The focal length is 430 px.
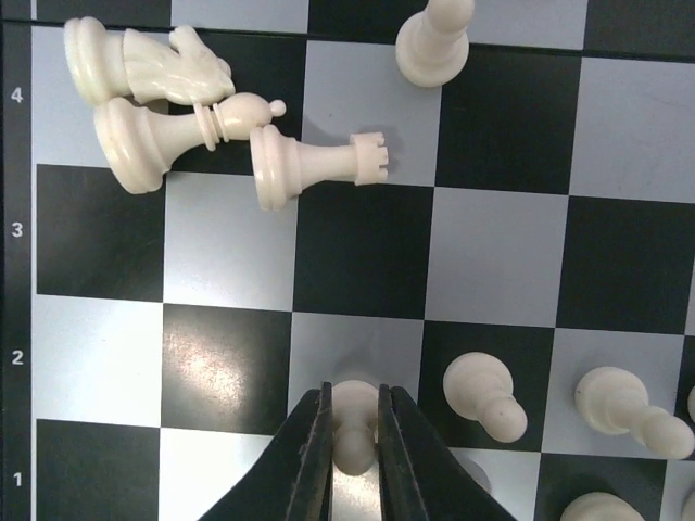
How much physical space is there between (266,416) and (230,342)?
2.0 centimetres

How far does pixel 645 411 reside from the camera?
0.285 feet

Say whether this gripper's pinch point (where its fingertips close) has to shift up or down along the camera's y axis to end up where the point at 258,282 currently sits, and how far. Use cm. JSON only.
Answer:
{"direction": "up", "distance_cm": 2.8}

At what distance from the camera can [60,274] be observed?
10.3cm

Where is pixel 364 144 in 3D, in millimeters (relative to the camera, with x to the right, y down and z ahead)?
(4, -24, 89)

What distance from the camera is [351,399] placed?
9.9cm

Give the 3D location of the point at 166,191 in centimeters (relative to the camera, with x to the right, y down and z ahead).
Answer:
(-4.2, -1.7, 10.0)

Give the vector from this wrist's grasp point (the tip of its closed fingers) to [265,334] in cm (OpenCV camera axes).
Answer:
(-2.1, -1.6, 0.7)

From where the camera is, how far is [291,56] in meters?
0.097

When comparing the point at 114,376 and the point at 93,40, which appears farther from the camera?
the point at 114,376

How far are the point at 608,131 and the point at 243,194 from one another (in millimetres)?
86

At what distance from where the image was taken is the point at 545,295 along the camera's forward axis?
0.330 feet

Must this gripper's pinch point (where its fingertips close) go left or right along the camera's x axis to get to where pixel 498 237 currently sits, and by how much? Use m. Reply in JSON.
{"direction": "right", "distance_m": 0.034}

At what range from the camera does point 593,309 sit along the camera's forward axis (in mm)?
101

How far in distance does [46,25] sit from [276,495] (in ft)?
0.371

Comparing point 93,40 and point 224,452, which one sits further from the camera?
point 224,452

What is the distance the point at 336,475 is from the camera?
105mm

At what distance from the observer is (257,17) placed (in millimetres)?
96

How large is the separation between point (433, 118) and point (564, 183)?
1.34 inches

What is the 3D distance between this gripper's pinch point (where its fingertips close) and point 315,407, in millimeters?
20

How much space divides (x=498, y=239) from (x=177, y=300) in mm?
78

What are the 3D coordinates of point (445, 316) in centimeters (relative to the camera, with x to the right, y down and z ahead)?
(2.4, 1.3, 10.1)

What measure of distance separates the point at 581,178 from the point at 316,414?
0.080 meters

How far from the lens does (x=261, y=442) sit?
105 mm
